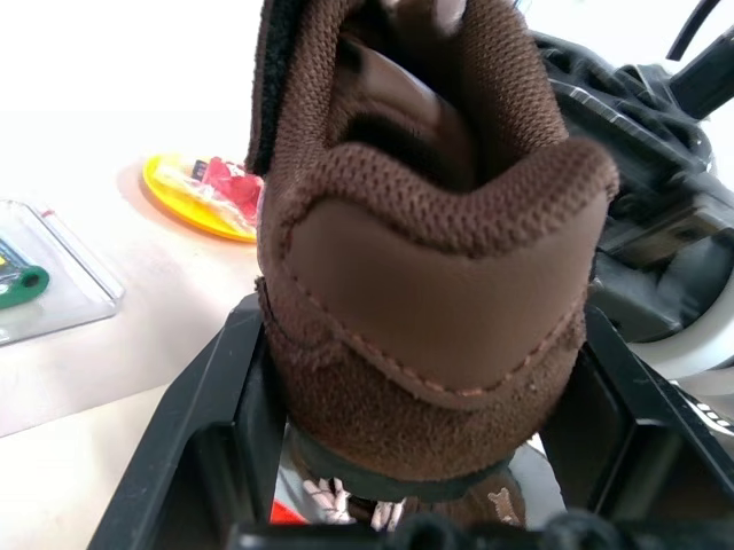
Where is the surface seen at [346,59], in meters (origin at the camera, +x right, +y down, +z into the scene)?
(-0.003, -0.031, 0.063)

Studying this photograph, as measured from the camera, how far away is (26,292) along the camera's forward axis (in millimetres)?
289

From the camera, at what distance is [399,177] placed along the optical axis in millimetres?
54

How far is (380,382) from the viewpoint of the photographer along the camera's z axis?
0.06 metres

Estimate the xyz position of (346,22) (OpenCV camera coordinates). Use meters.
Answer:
(-0.003, -0.038, 0.066)

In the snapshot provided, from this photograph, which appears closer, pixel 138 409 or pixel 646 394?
pixel 646 394

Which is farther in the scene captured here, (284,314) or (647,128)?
(647,128)

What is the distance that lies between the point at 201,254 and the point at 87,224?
0.10 metres

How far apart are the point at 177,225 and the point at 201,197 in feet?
0.14

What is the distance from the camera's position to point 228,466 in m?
0.06

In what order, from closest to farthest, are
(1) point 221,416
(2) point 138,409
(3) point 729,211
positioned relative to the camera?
(1) point 221,416 → (3) point 729,211 → (2) point 138,409

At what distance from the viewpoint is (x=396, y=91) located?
64 mm

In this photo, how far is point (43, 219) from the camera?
0.36 metres

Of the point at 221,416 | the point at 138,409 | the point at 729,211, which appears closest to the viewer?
the point at 221,416

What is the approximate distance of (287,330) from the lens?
6.6 centimetres

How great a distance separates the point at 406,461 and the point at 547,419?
0.081 feet

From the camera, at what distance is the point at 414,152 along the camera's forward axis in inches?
2.69

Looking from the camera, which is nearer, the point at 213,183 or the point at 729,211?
the point at 729,211

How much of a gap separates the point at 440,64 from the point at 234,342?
0.179 ft

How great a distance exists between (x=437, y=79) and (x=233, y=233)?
1.377ft

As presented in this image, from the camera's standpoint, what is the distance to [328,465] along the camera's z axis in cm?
7.6

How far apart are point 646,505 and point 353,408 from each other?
0.144 feet

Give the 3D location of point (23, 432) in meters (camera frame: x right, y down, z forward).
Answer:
(-0.179, 0.082, 0.234)
